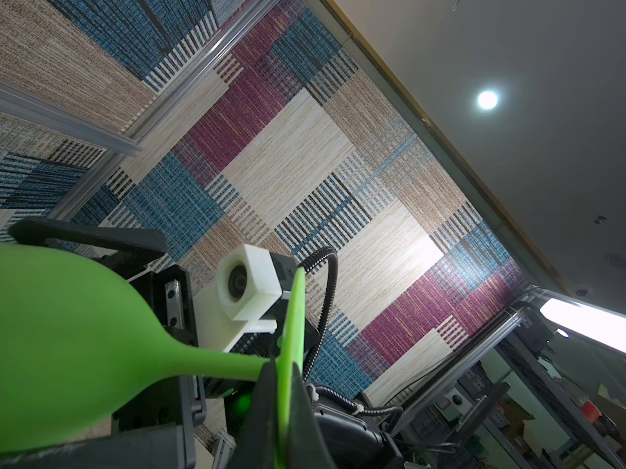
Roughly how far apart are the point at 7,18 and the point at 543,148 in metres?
2.056

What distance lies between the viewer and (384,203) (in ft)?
2.375

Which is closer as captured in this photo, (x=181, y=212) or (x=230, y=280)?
(x=230, y=280)

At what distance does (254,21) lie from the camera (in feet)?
2.116

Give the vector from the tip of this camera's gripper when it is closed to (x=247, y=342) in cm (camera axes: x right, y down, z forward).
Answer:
(-4.6, 4.0, 13.3)

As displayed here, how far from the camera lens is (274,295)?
145mm

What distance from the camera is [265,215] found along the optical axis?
698 mm

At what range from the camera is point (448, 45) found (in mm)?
1472

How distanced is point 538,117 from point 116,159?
6.112ft

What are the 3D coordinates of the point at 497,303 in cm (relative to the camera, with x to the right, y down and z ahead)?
(50.4, 17.8, 80.5)

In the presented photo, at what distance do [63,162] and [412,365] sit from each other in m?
1.018

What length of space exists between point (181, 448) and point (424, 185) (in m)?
0.732

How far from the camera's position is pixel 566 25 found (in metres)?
1.090

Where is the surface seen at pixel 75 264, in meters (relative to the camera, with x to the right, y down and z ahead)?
(-0.101, 0.012, 0.100)

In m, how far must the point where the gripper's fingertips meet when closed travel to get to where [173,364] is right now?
0.044

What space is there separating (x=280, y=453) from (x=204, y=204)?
69.2 centimetres

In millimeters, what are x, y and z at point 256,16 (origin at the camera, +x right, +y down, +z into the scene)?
(-144, -519, 639)

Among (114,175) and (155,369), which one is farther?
(114,175)

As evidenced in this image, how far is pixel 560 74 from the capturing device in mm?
1227

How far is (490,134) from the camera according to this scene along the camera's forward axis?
1.758 meters

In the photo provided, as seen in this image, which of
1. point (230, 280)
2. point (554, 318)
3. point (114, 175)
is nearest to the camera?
point (230, 280)

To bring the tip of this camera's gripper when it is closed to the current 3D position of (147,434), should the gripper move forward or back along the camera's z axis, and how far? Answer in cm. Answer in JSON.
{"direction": "forward", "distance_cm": 2.2}

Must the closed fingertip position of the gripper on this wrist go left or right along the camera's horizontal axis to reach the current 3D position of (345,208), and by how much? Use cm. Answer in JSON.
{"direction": "right", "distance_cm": 9.3}

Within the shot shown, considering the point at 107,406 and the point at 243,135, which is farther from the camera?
the point at 243,135

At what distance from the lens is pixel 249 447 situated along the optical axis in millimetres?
59

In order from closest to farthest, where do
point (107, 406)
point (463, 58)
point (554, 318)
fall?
point (107, 406), point (554, 318), point (463, 58)

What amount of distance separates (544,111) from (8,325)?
6.198 feet
